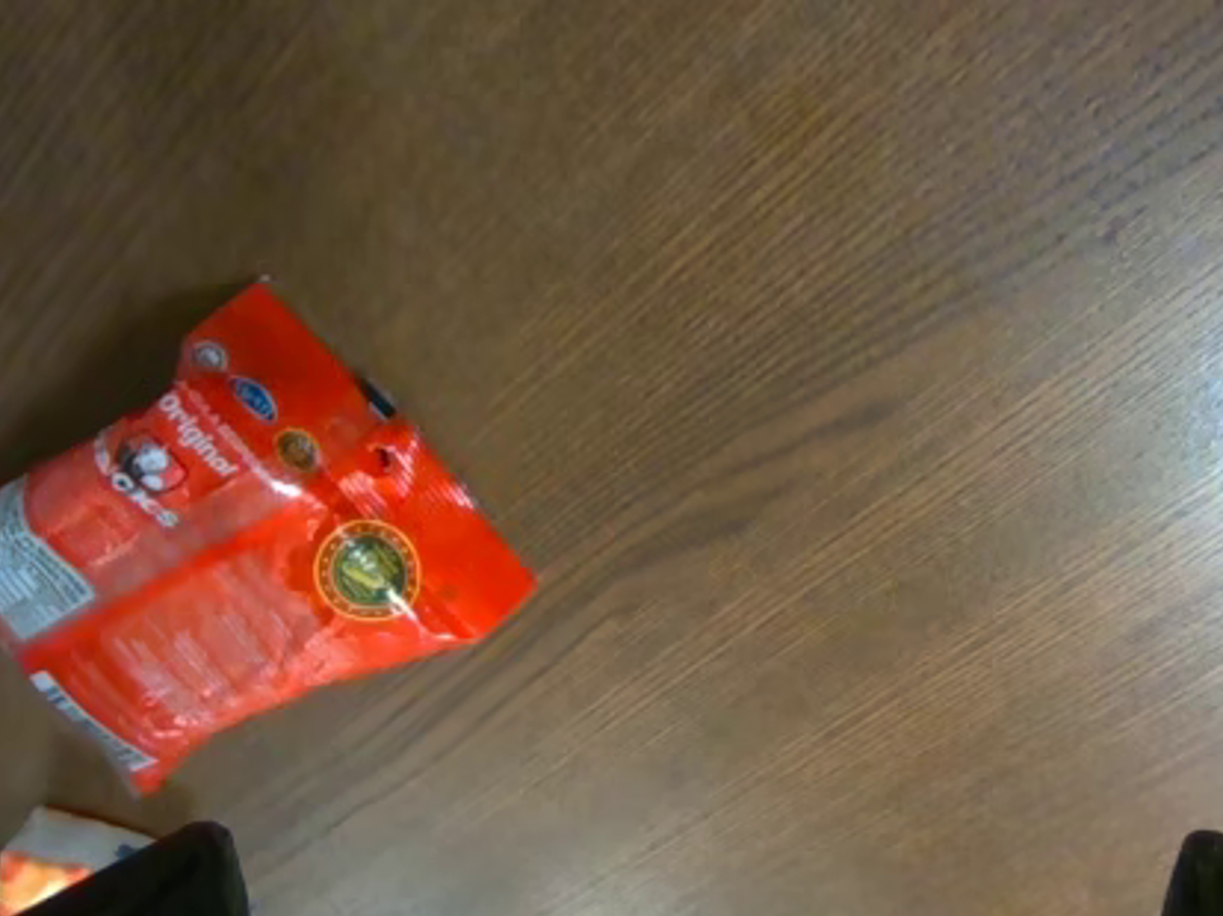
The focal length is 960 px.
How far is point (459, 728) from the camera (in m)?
0.316
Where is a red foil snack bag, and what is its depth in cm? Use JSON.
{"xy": [223, 533], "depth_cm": 25.3}
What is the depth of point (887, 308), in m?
0.250
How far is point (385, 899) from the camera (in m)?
0.349
